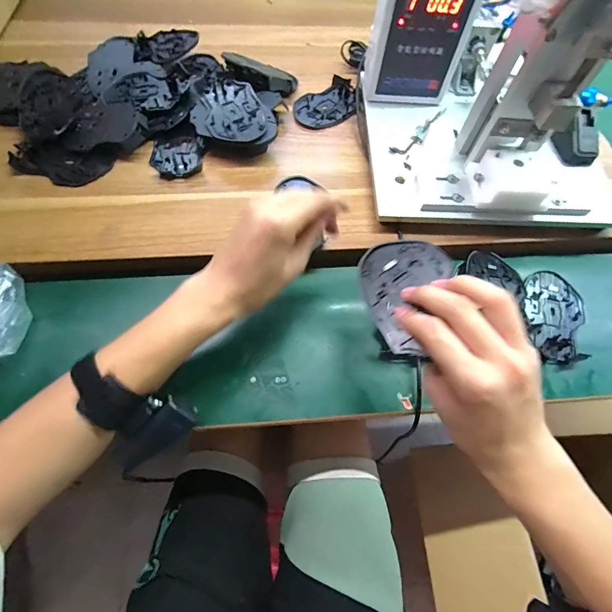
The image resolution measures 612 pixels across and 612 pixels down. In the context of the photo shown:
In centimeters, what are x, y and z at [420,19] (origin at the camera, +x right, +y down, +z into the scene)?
(13.4, -33.3, 39.5)

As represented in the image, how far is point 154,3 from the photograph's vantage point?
0.595 metres

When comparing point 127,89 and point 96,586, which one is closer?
point 127,89

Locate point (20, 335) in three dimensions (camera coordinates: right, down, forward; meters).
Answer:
(-0.291, 0.030, 0.346)

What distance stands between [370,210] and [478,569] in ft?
2.085

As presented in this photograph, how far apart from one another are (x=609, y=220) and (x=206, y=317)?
471mm

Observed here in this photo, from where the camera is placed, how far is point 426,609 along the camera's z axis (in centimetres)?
61.0

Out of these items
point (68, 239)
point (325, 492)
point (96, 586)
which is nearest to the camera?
point (68, 239)

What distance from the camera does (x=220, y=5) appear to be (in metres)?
0.631

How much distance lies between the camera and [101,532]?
2.965 ft

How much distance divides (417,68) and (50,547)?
1.248 meters

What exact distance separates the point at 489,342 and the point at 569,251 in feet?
1.067

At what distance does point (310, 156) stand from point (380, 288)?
0.263 meters

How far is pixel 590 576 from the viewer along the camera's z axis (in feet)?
0.705

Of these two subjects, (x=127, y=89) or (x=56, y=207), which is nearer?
(x=56, y=207)

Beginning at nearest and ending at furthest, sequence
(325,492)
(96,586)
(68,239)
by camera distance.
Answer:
(68,239)
(325,492)
(96,586)

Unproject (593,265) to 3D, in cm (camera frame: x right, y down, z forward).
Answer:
(36.9, -5.2, 43.6)

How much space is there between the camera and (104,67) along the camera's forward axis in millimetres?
496

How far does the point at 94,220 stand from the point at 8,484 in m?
0.270

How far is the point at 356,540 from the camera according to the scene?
1.311 ft

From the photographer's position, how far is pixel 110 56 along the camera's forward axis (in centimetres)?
50.0

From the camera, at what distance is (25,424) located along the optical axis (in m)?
0.250

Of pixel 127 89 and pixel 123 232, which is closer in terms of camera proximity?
pixel 123 232
